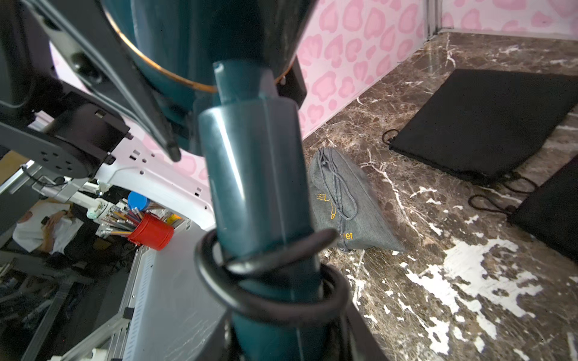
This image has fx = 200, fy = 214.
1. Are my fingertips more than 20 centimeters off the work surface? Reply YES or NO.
YES.
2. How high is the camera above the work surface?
Approximately 38.2 centimeters.
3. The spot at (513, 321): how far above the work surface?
Approximately 0.0 centimeters.
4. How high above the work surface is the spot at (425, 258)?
Approximately 0.0 centimeters.
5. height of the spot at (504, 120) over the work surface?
Approximately 1.5 centimeters.
